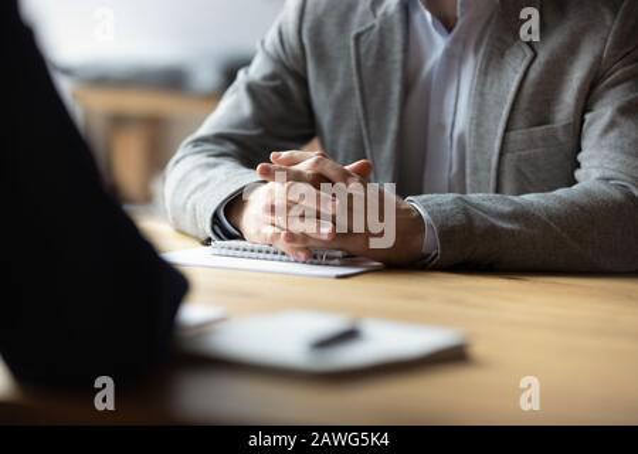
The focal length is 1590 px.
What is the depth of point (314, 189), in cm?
175.8
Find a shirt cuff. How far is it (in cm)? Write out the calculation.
Position in the image: (430, 236)
Edges: (417, 203), (433, 263)
Span in the image = √((433 - 417)² + (263 - 203)²) = 62 px
Physical span ≈ 6.7 cm
Distance = focal length × physical span / span in the image = 1590 × 6.7 / 62 = 171.8 cm
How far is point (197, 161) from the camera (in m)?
2.014
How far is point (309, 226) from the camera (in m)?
1.732
